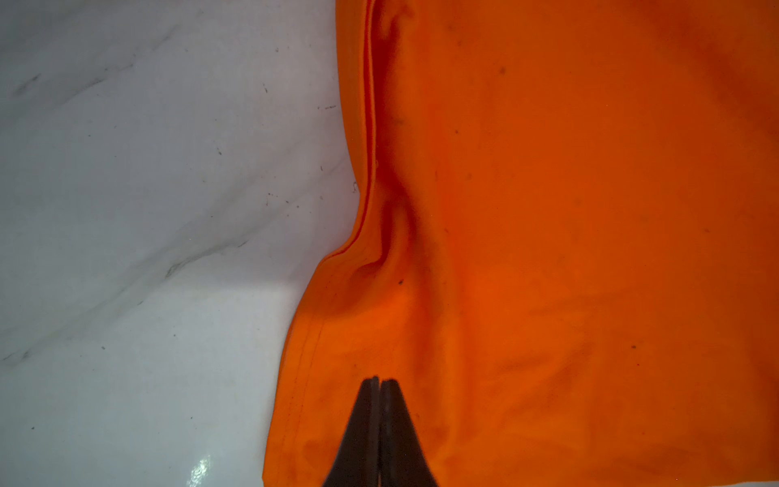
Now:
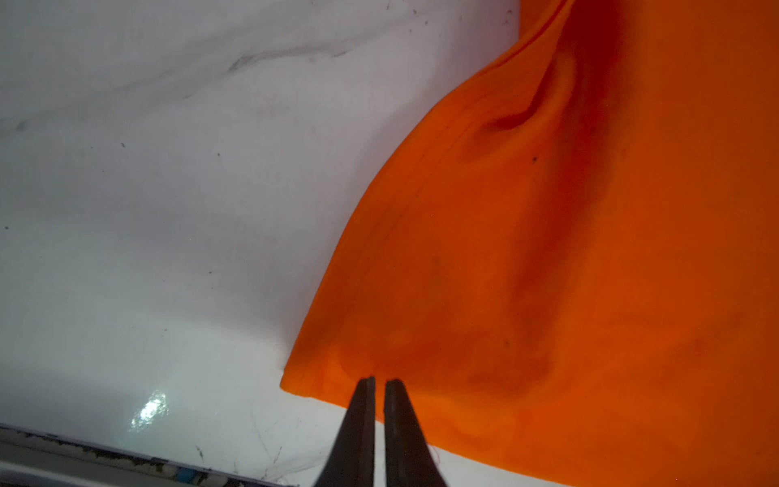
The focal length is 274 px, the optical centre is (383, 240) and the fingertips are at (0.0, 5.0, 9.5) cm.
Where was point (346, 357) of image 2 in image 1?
[308, 452]
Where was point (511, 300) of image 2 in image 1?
[413, 383]
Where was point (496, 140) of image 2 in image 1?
[367, 280]
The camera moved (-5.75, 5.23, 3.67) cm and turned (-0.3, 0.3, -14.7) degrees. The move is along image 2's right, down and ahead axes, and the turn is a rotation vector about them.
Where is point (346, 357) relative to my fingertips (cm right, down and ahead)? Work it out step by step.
In image 1: (308, 452)
Lens distortion: small
Without the rotation = (308, 452) rotated by (0.3, -0.3, 14.7) degrees = (256, 424)
Shift in x = 256 - 346 = -90 px
Pixels from centre = 256 - 383 = -127 px
Depth = (focal length × move right - pixels from centre × move ahead) / shift = (274 × (-5.75) - (-127) × 3.67) / (-90) = (-1575.5 - (-466.09)) / (-90) = -1109.41 / (-90) = 12.3 cm
Right of the camera ≈ -1.7 cm
Down from the camera ≈ 4.9 cm
Offset = (right, down, depth) - fingertips = (-1.7, 4.9, 12.3) - (0.0, 5.0, 9.5) = (-1.7, -0.1, 2.8) cm
Between the fingers? no
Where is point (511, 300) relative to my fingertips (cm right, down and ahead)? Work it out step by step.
In image 1: (413, 383)
Lens distortion: small
Without the rotation = (413, 383) rotated by (0.3, -0.3, 14.7) degrees = (375, 384)
Shift in x = 375 - 511 = -136 px
Pixels from centre = 375 - 383 = -8 px
Depth = (focal length × move right - pixels from centre × move ahead) / shift = (274 × (-5.75) - (-8) × 3.67) / (-136) = (-1575.5 - (-29.36)) / (-136) = -1546.14 / (-136) = 11.4 cm
Right of the camera = (x - centre x) × depth / focal length = (511 - 383) × 11.4 / 274 = 5.3 cm
Down from the camera = (y - centre y) × depth / focal length = (300 - 240) × 11.4 / 274 = 2.5 cm
Offset = (right, down, depth) - fingertips = (5.3, 2.5, 11.4) - (0.0, 5.0, 9.5) = (5.3, -2.5, 1.9) cm
Between the fingers? no
